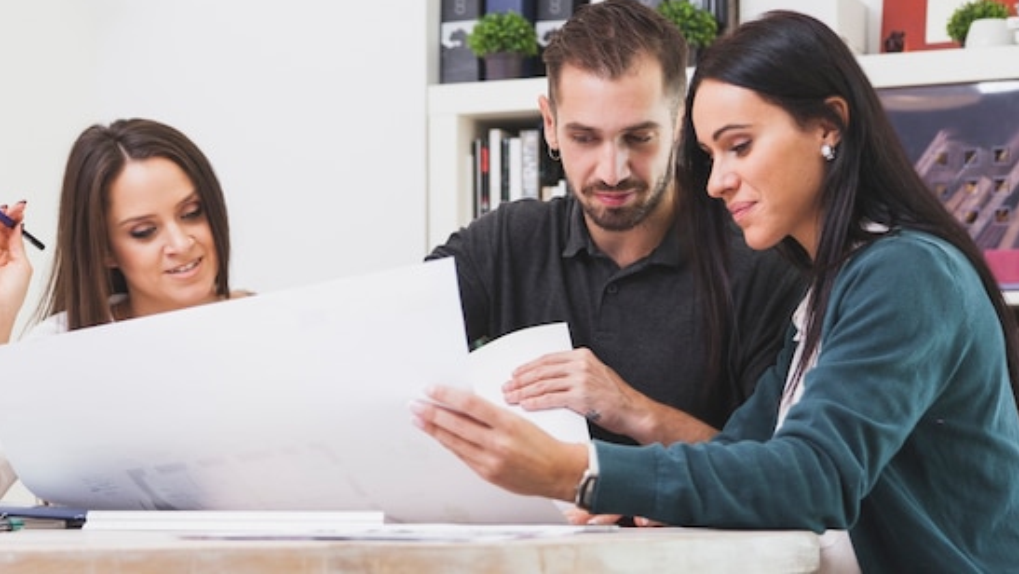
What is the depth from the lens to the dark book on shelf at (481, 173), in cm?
311.5
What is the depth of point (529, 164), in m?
3.096
